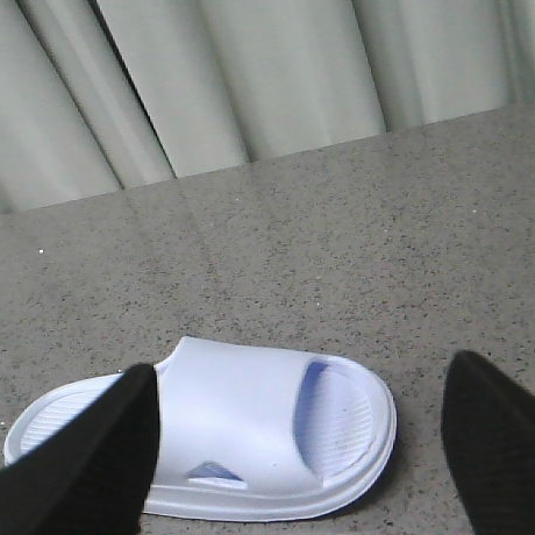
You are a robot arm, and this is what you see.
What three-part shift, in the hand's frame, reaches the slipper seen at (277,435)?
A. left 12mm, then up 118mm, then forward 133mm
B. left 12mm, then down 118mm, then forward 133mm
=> B
